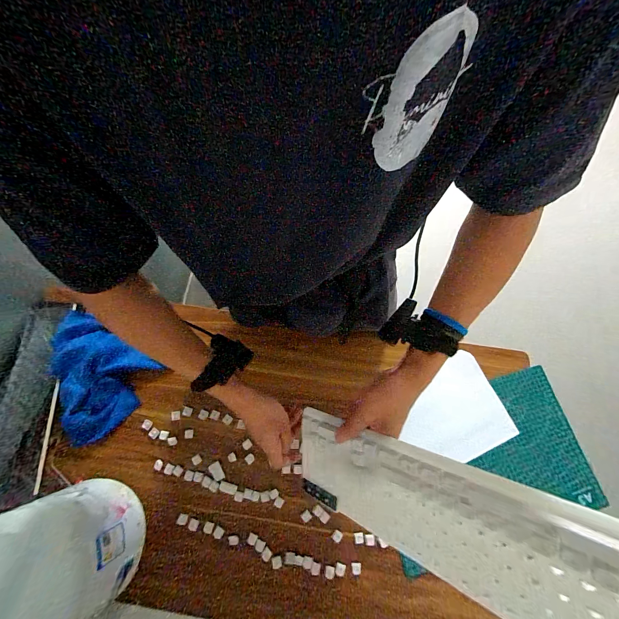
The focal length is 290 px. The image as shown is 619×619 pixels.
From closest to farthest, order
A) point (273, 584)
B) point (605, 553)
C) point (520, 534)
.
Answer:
point (605, 553) < point (520, 534) < point (273, 584)

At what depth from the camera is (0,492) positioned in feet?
2.013

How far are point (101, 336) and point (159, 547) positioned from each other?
460 millimetres

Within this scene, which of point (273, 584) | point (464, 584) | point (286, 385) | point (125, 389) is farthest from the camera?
point (125, 389)

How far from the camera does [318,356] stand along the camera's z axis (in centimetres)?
45.7

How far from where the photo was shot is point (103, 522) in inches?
19.21

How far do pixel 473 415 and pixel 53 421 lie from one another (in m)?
0.914

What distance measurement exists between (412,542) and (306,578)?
0.367 meters

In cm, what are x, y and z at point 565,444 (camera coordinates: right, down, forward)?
(54.5, 28.7, 61.3)

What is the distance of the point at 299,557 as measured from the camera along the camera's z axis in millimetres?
574

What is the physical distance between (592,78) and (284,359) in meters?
0.430

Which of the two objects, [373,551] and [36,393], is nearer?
[373,551]

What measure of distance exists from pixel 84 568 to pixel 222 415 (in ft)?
0.976

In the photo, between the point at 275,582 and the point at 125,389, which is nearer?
the point at 275,582

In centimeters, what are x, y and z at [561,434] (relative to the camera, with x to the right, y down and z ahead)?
(54.4, 27.0, 62.0)

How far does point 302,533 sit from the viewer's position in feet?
1.932

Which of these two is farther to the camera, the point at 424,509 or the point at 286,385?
the point at 286,385

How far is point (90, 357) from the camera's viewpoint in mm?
652

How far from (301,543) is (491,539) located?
0.448 metres

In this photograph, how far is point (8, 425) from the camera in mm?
634

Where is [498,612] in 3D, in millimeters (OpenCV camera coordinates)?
(178, 286, 271)

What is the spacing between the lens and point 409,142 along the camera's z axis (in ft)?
0.689

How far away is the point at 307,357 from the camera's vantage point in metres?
0.458
